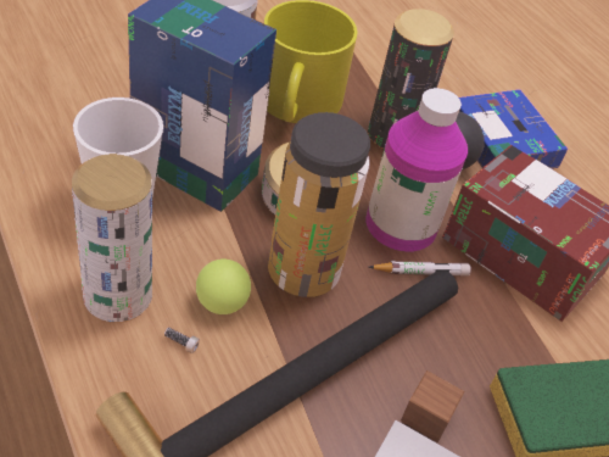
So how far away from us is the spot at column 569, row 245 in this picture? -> approx. 649 mm
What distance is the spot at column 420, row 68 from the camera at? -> approx. 718 mm
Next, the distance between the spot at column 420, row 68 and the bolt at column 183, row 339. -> approx. 313 mm
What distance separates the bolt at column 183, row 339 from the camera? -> approx. 612 mm
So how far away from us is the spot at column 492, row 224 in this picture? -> approx. 680 mm
